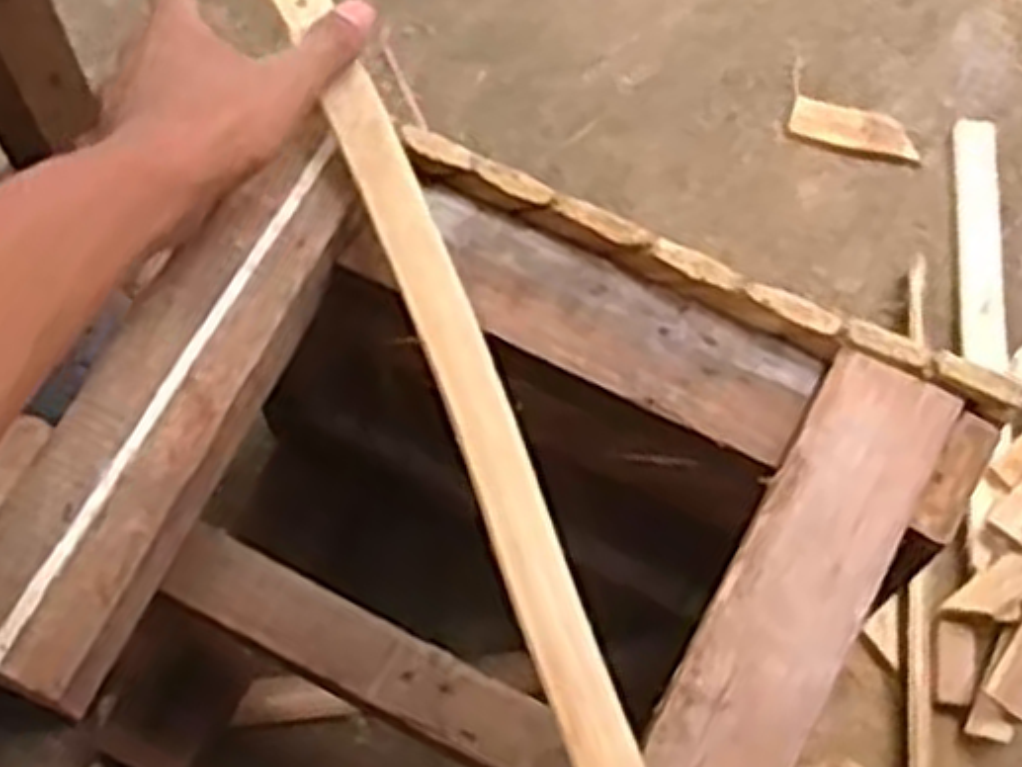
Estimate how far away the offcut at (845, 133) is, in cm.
105.9
